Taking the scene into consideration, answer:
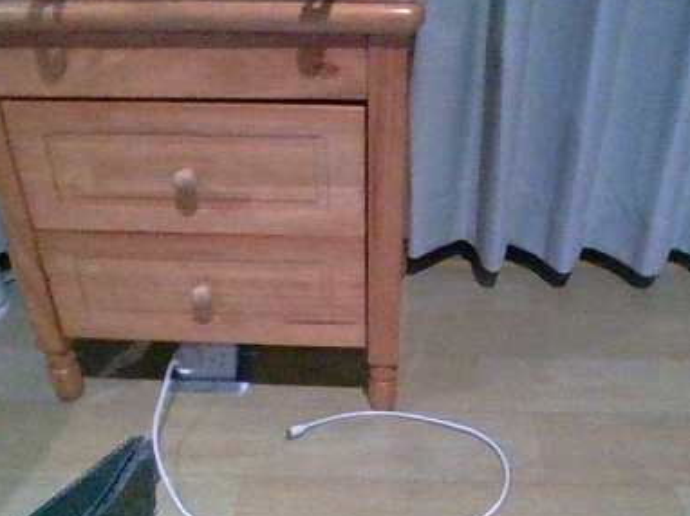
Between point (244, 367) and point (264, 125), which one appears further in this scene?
point (244, 367)

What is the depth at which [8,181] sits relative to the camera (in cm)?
82.0

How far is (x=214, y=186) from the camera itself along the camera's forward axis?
797 millimetres

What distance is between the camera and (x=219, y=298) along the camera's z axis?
2.819 ft

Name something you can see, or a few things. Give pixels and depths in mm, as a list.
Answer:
- nightstand [185, 168]: 792 mm

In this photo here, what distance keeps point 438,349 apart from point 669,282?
0.428 m

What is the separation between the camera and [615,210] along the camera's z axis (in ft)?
3.406

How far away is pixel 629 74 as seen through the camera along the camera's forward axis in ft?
3.163

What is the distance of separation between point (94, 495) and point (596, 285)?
1225mm

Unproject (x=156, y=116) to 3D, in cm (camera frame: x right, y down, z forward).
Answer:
(-19.6, -14.7, 77.1)

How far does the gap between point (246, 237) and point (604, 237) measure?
1.820 ft

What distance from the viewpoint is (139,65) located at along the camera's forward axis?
74.8cm

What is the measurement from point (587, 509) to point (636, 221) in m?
0.436

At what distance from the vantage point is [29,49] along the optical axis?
75.7 cm

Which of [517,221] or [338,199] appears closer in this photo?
[338,199]

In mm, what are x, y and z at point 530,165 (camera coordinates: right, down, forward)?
(272, -136, 1053)

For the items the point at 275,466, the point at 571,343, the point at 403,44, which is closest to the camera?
the point at 403,44

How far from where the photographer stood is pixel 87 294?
87.9 centimetres
